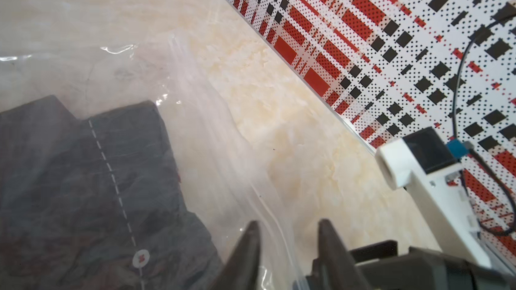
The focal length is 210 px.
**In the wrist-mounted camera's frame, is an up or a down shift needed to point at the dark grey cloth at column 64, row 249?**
Down from the camera's view.

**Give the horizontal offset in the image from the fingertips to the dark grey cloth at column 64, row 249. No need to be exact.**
About 0.16m left, I think.

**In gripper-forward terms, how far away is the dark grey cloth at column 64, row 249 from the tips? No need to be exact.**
The dark grey cloth at column 64, row 249 is 0.03m ahead.

